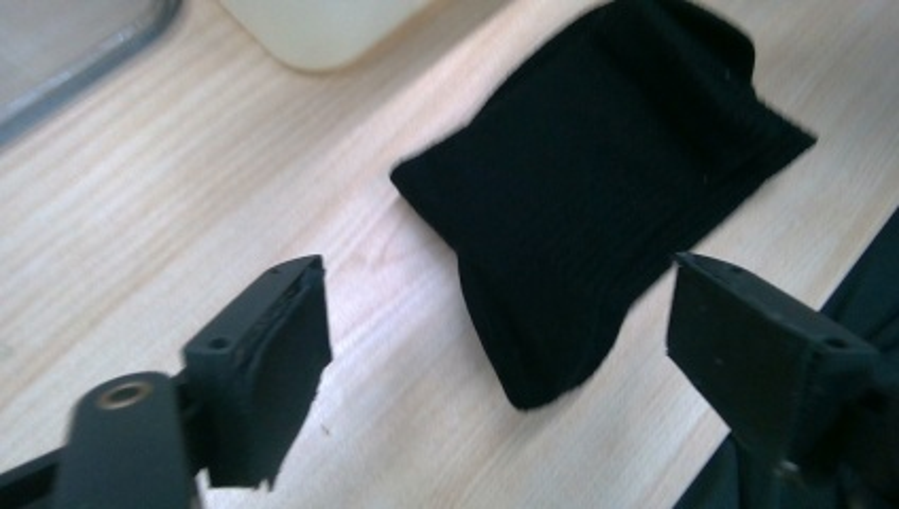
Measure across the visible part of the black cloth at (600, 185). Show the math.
Real size ≈ 9.6 cm
Edge pixels: (510, 76), (667, 265)
Size in pixels = √((667 - 510)² + (265 - 76)²) = 246 px
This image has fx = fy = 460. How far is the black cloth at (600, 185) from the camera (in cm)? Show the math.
Distance = focal length × real size / size in pixels = 460 × 9.6 / 246 = 18.0 cm
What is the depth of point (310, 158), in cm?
18.2
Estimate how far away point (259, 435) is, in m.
0.067
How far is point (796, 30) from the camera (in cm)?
20.2
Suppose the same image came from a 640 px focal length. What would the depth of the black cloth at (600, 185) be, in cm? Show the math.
Distance = focal length × real size / size in pixels = 640 × 9.6 / 246 = 25.0 cm
